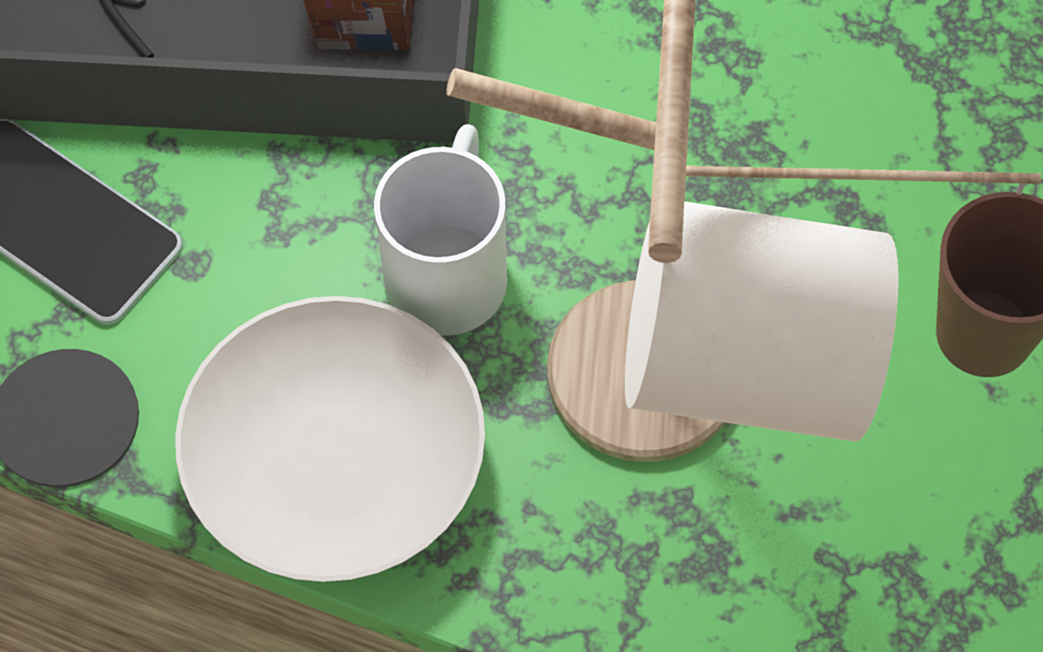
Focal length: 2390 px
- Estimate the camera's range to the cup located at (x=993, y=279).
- 1.28 meters
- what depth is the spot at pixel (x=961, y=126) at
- 1.53 meters
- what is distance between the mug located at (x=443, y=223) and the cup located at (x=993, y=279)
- 0.37 meters
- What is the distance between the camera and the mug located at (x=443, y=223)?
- 1.49 meters
